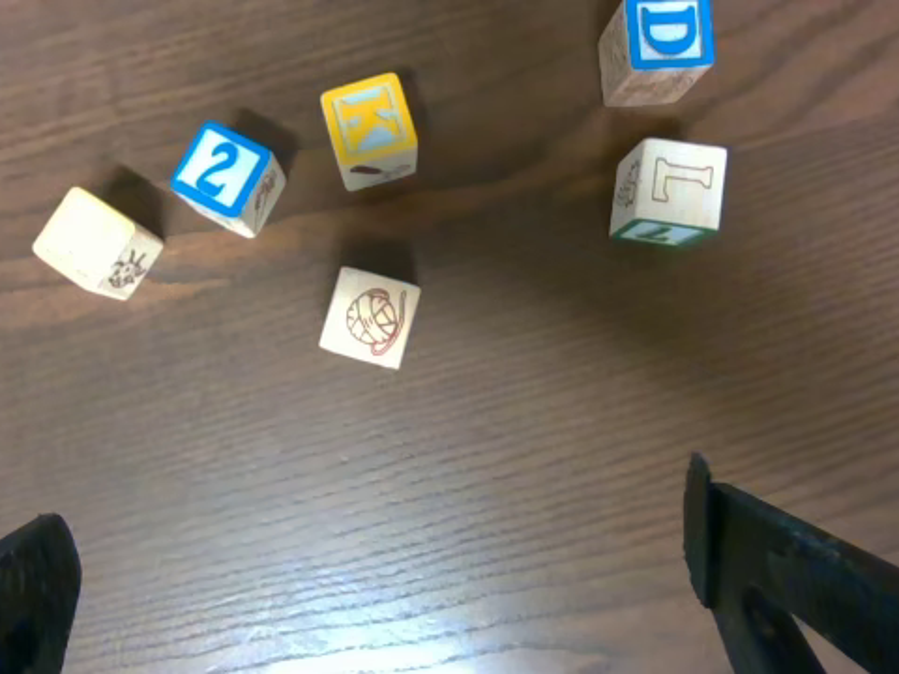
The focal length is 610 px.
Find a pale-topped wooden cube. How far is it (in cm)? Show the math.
Position in the image: (96, 246)
Edges: (53, 217), (143, 278)
Size in the image = √((143 - 53)² + (278 - 217)²) = 109 px
Physical size ≈ 4.0 cm
Depth = focal length · physical size / size in the image = 610 · 4.0 / 109 = 22.4 cm
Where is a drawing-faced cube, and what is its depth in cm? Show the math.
Position in the image: (669, 171)
Edges: (662, 243), (675, 143)
Size in the image = √((675 - 662)² + (243 - 143)²) = 101 px
Physical size ≈ 3.7 cm
Depth = focal length · physical size / size in the image = 610 · 3.7 / 101 = 22.3 cm
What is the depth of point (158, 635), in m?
0.242
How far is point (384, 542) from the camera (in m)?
0.241
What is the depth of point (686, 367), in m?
0.243
